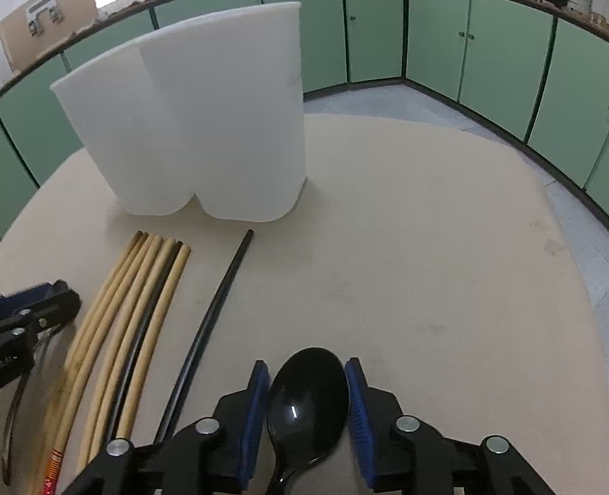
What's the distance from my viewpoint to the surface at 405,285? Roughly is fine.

15 cm.

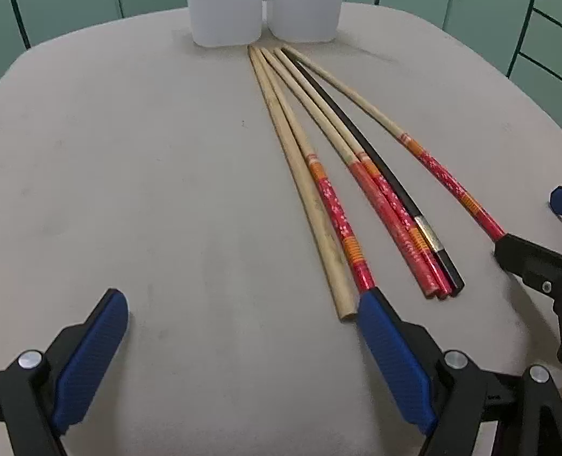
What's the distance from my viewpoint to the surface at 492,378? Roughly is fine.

7 cm.

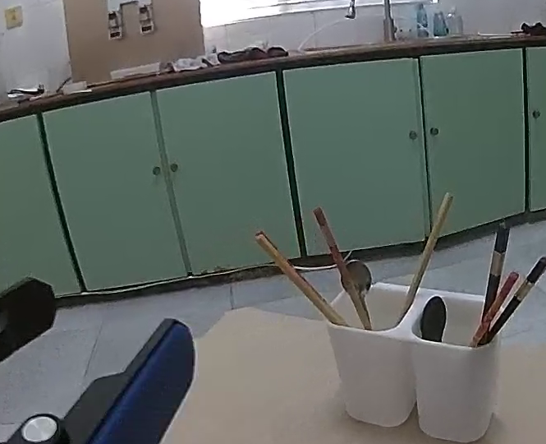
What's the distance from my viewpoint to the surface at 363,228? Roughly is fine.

185 cm.

